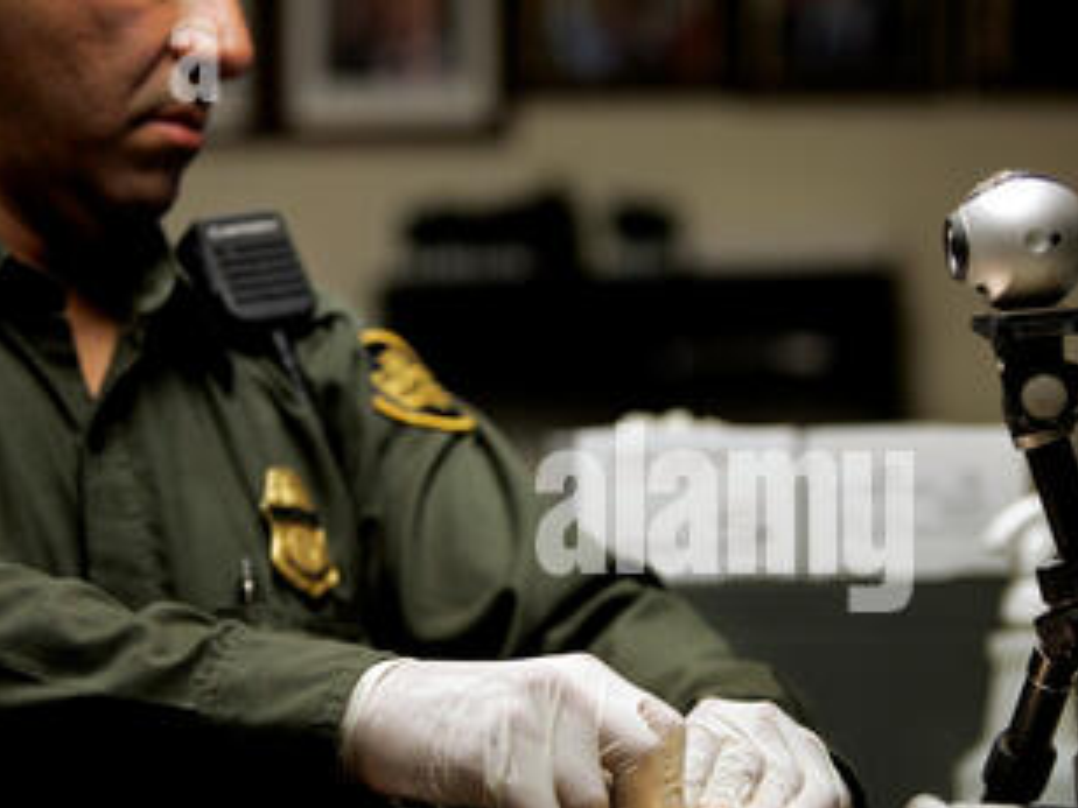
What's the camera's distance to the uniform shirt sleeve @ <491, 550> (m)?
Approximately 1.460 m.

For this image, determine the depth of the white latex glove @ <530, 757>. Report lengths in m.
The depth is 1.111 m.

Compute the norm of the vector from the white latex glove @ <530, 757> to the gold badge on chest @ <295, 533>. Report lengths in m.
Roughly 0.370 m.

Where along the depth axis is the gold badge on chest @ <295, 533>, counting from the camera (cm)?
Its depth is about 144.0 cm.

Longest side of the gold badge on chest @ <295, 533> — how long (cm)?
Roughly 7.1 cm at its longest.

